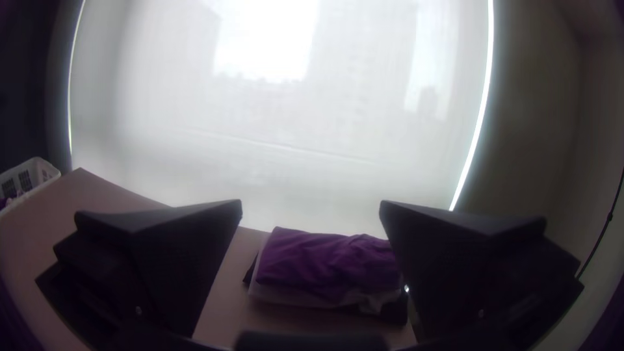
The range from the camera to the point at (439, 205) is 69.7 cm.
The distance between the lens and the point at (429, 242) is 6.4 cm.
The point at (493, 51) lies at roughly 53.6 cm from the camera.
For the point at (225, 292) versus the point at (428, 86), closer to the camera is the point at (225, 292).
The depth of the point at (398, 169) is 66.7 cm.
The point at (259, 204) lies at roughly 69.6 cm from the camera.
